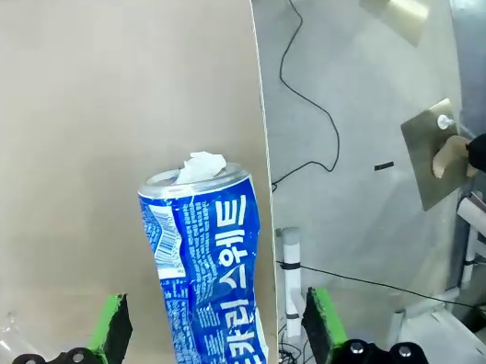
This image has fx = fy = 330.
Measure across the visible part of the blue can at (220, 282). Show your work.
Physical size ≈ 4.3 cm
Opposite edges: (163, 294), (253, 276)
Apparent size = sqrt((253 - 163)^2 + (294 - 276)^2) = 92 px
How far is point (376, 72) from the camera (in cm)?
99.5
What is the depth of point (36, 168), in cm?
16.8
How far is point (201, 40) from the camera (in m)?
0.157
